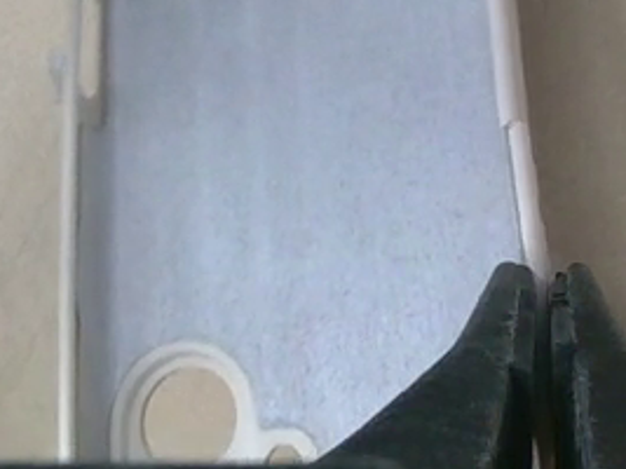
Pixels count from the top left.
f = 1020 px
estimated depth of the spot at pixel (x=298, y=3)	6.9 inches
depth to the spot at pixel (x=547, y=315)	4.9 inches
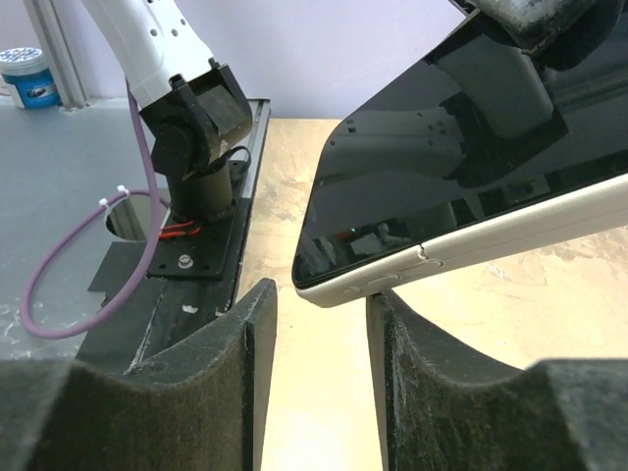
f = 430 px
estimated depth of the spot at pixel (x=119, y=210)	18.4 inches
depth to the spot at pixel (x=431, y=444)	2.4 inches
